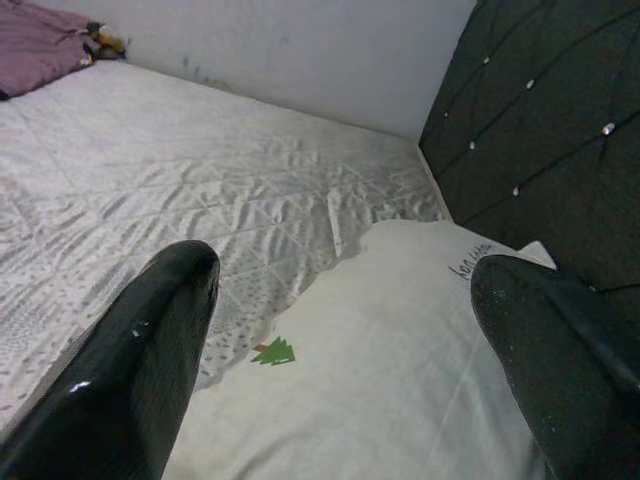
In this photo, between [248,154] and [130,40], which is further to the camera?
[130,40]

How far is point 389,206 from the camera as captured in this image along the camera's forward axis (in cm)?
98.8

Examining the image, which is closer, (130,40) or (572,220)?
(572,220)

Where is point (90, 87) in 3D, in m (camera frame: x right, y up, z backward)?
(-0.629, 0.410, -1.084)

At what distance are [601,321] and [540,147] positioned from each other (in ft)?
2.53

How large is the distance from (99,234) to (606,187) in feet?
2.50

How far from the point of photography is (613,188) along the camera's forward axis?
55.6 cm

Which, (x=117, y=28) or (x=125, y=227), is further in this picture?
(x=117, y=28)

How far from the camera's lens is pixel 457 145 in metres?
1.07

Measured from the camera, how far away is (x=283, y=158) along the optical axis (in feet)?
3.43

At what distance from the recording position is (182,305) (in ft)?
0.25

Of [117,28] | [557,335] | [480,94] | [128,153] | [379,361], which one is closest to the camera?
[557,335]

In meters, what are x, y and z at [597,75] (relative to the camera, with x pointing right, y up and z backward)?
(0.428, 0.260, -0.639)

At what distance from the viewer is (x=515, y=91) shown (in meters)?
0.86

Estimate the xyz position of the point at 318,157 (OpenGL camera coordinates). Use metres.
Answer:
(-0.018, 0.225, -1.106)

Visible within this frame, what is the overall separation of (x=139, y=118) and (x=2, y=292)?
621 millimetres

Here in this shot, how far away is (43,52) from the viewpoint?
112.9 cm

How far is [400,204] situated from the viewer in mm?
1006

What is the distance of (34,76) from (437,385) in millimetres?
1184

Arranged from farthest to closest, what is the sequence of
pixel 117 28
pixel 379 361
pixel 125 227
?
1. pixel 117 28
2. pixel 125 227
3. pixel 379 361

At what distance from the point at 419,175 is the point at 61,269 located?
0.91m

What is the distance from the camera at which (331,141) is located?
4.005ft

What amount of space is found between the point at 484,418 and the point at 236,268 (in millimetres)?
437
